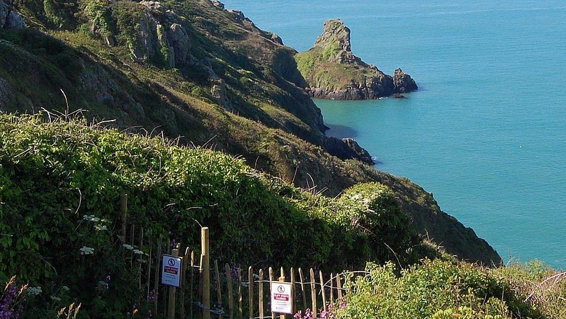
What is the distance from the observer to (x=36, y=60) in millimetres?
28105

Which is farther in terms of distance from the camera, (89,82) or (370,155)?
(370,155)

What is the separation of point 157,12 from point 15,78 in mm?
23150

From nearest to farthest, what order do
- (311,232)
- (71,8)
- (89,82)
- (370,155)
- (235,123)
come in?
(311,232) → (89,82) → (235,123) → (71,8) → (370,155)

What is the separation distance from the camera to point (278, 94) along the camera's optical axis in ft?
206

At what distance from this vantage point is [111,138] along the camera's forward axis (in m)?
11.8

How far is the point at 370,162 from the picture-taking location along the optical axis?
68.8m

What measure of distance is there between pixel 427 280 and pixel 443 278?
31cm

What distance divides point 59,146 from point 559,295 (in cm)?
694

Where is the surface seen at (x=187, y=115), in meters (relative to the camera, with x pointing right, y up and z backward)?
(-4.05, 1.93, -32.92)

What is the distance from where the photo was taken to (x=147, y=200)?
10.8 metres

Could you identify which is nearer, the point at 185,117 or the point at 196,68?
the point at 185,117

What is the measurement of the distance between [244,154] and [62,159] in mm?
21266

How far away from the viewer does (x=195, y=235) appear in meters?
11.2

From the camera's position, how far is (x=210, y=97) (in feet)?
139

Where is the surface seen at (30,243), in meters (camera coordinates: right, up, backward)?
(-2.73, -0.90, -8.62)

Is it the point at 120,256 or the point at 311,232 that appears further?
the point at 311,232

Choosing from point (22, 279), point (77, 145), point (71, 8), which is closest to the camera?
point (22, 279)

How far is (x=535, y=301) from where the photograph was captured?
9902 millimetres

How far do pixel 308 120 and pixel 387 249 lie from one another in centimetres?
5416

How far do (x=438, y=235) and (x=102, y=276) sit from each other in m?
25.5

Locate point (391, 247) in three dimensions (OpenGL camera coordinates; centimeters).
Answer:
(212, -171, -1479)

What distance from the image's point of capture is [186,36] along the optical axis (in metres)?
48.0
